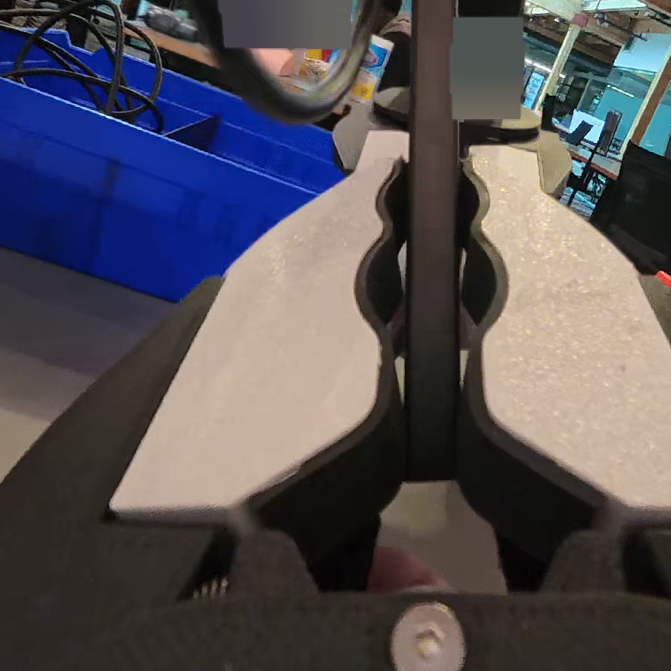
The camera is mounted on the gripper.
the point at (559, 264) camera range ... 3.6 inches.
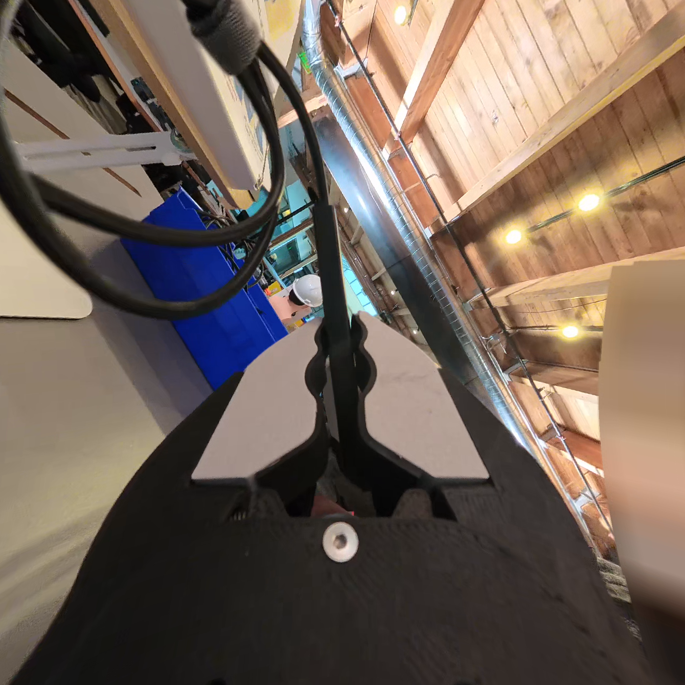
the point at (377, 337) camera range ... 4.3 inches.
